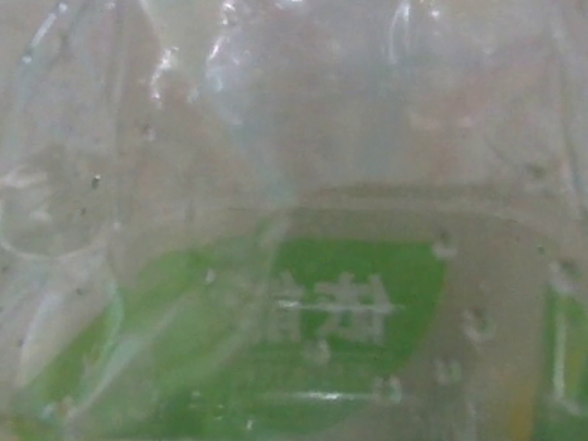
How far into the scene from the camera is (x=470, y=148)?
9.3cm

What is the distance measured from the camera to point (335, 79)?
0.095 m

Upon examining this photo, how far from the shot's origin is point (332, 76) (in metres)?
0.095

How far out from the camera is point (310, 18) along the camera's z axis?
94 mm

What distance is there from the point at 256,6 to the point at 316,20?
0.034 feet

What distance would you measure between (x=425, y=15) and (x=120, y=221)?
6.3 cm

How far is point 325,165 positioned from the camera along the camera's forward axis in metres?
0.098

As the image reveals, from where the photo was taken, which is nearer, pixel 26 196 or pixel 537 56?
pixel 537 56

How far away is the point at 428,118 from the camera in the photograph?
9.3cm

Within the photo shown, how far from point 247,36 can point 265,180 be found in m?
0.024

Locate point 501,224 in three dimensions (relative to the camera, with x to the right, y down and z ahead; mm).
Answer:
(34, 1, 94)

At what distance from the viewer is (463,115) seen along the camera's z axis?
3.63 inches

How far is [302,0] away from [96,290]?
6.0 cm

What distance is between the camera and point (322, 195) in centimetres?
9.9

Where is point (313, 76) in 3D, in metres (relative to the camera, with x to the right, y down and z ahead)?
(0.003, -0.024, 0.096)

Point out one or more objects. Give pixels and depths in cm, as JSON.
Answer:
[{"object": "green-labelled bottle", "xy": [328, 262], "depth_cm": 9.2}]
